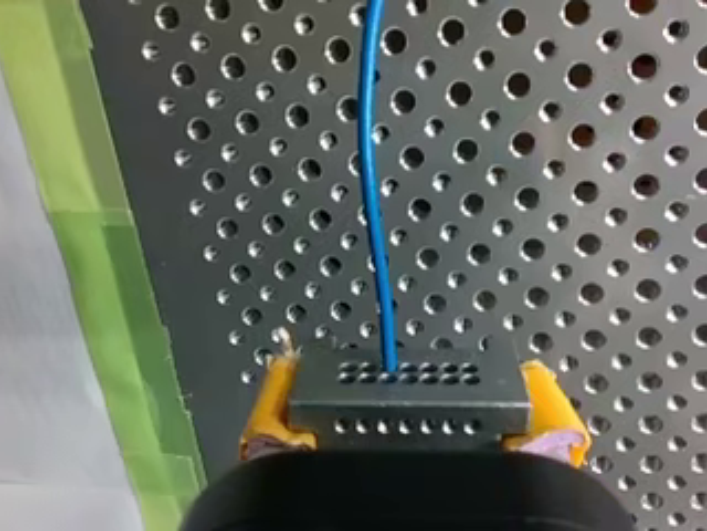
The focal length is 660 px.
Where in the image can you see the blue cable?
(376, 200)

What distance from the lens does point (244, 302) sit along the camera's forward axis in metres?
0.287

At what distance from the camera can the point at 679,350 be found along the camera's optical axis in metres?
0.248

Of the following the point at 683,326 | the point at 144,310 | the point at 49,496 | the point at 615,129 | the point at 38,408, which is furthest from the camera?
the point at 49,496

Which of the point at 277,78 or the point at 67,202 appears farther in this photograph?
the point at 67,202

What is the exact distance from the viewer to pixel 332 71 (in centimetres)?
23.9

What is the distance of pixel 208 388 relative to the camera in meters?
0.311

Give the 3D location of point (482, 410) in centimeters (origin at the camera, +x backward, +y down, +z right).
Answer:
(-10.4, 2.3, 2.0)

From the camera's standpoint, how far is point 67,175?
28.4cm

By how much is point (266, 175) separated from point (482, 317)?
0.336 ft

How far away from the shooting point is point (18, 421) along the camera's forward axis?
35.8cm

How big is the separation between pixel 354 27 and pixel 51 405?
9.56 inches

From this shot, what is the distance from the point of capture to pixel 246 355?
0.978ft

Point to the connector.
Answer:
(416,388)

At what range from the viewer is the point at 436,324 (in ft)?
0.881

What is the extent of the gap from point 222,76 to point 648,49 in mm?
148

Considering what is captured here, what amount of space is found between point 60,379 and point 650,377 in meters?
0.272

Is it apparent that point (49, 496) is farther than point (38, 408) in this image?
Yes

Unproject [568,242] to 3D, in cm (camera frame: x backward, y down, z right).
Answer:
(-24.2, -0.9, 8.0)
